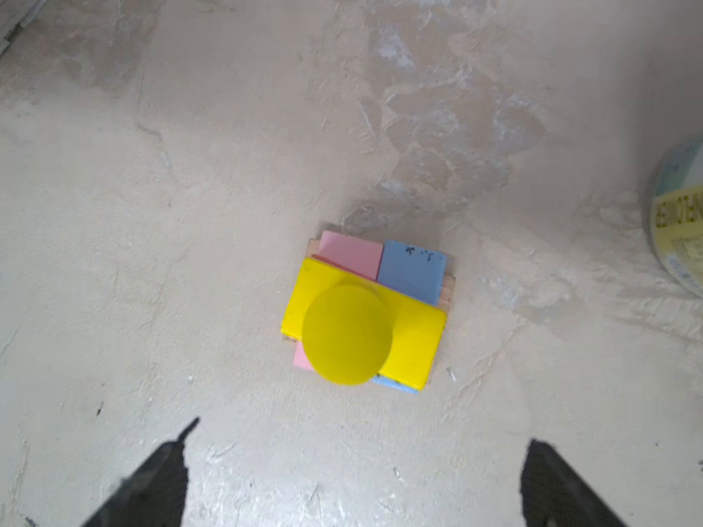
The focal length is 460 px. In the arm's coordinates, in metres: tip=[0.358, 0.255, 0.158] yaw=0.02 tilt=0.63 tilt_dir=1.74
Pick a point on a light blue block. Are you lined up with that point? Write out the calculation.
Light blue block: at (413, 269)
Where the gripper would land if lowered straight down: (379, 367)
Gap right in the image: about 0.018 m
Gap up in the image: about 0.045 m
Image right, in the arm's axes = (cos(yaw), sin(yaw)) = (cos(0.02), sin(0.02)) = (1.000, 0.020)
Image up, in the arm's axes = (-sin(yaw), cos(yaw)) = (-0.020, 1.000)
Move = gap right * image right + gap up * image up = 0.018 * (1.000, 0.020) + 0.045 * (-0.020, 1.000) = (0.017, 0.045) m
Goal = tip + move = (0.358, 0.255) + (0.017, 0.045) = (0.375, 0.300) m
Distance to move = sqrt(0.017^2 + 0.045^2) = 0.048 m
Lined up (within 0.02 m)? 0.048 >= 0.02, so no
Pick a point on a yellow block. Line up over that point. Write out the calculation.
Yellow block: at (418, 319)
Where the gripper would land if lowered straight down: (379, 367)
Gap right in the image: about 0.019 m
Gap up in the image: about 0.026 m
Image right, in the arm's axes = (cos(yaw), sin(yaw)) = (cos(0.02), sin(0.02)) = (1.000, 0.020)
Image up, in the arm's axes = (-sin(yaw), cos(yaw)) = (-0.020, 1.000)
Move = gap right * image right + gap up * image up = 0.019 * (1.000, 0.020) + 0.026 * (-0.020, 1.000) = (0.018, 0.026) m
Goal = tip + move = (0.358, 0.255) + (0.018, 0.026) = (0.376, 0.281) m
Distance to move = sqrt(0.018^2 + 0.026^2) = 0.032 m
Lined up to begin with (within 0.02 m)? 0.032 >= 0.02, so no
